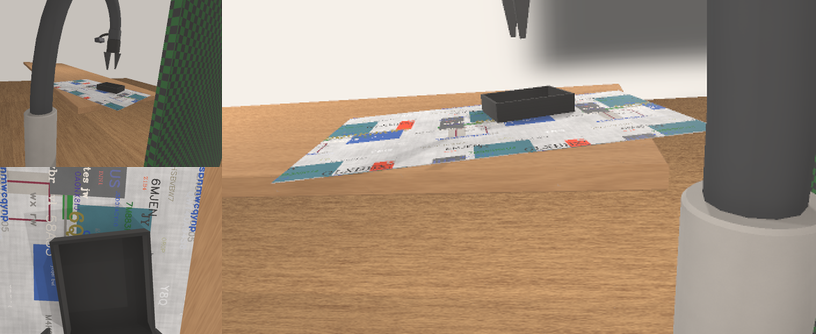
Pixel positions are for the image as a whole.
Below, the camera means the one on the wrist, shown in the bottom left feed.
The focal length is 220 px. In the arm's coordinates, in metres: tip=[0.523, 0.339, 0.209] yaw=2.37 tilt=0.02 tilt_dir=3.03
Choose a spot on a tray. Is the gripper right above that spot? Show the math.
Tray: at (105, 282)
Going straight down, the gripper lands at: (100, 278)
Gap right in the image ~ 0.006 m
Gap up in the image ~ -0.006 m
Image right, in the arm's axes = (cos(yaw), sin(yaw)) = (cos(2.37), sin(2.37)) = (-0.717, 0.697)
Image up, in the arm's axes = (-sin(yaw), cos(yaw)) = (-0.697, -0.717)
Move = gap right * image right + gap up * image up = 0.006 * (-0.717, 0.697) + (-0.006) * (-0.697, -0.717) = (0.000, 0.008) m
Goal = tip + move = (0.523, 0.339) + (0.000, 0.008) = (0.523, 0.347) m
Length of the move = sqrt(0.000**2 + 0.008**2) = 0.008 m
Lined up (within 0.02 m)? 0.008 < 0.02, so yes
